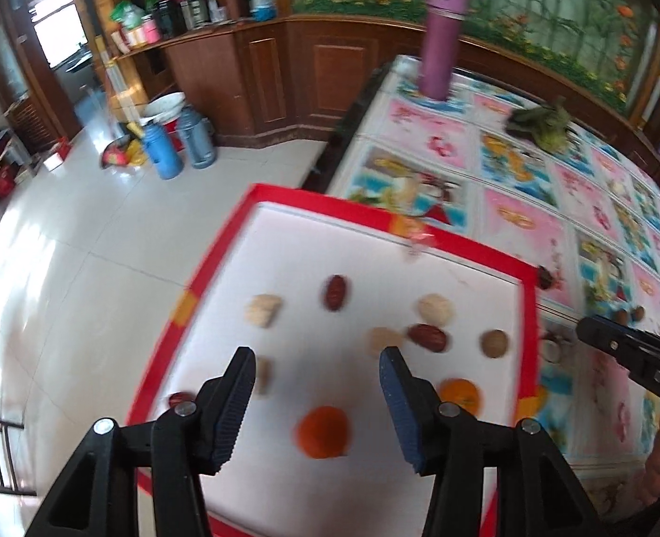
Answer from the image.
I need to know if point [439, 152] is closer than 170 mm to the camera. Return JSON. -> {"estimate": false}
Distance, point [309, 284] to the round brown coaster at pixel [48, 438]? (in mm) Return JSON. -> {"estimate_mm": null}
Point [443, 254] is how far from point [177, 63]? (in mm) Return JSON. -> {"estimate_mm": 1570}
